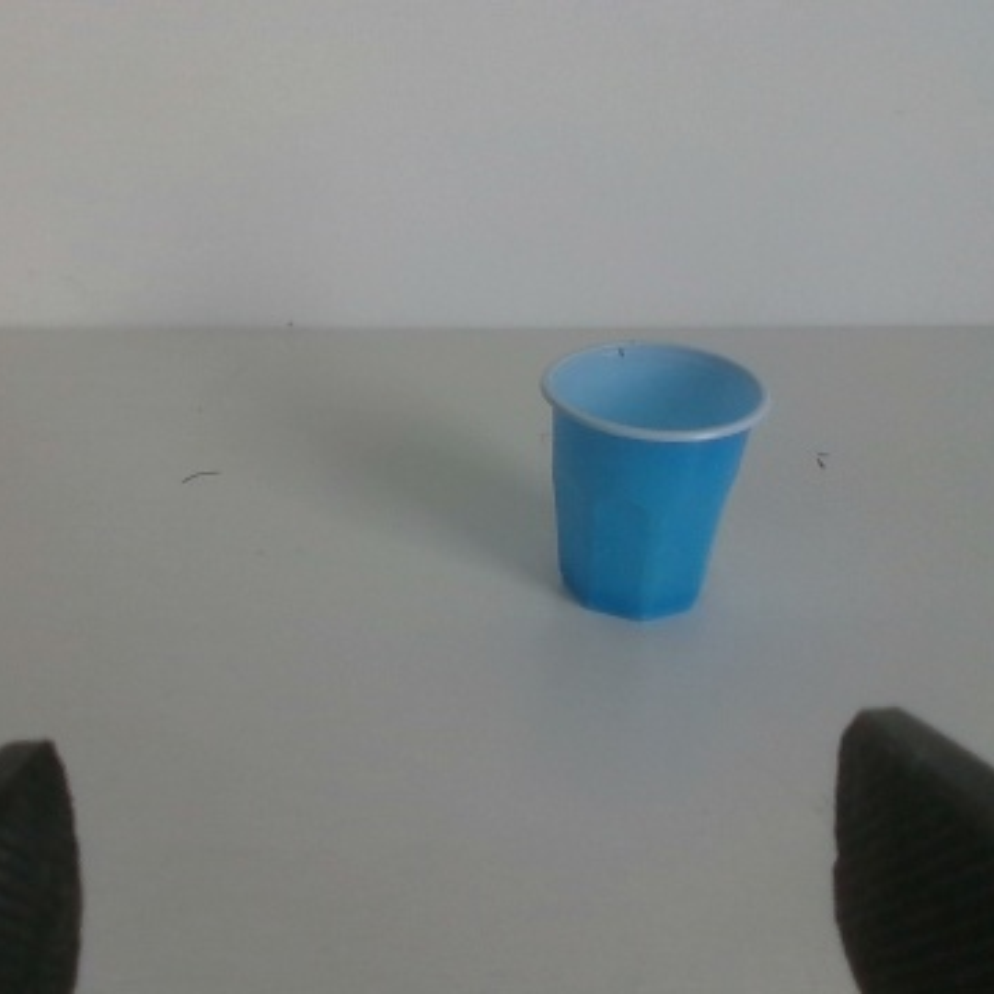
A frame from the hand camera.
- If the hand sits mid-frame, which side of it, left or right, has less room to spare because of the cup?
= right
- If the cup is the target, which direction of camera turn would correct the aim, left or right?
= right
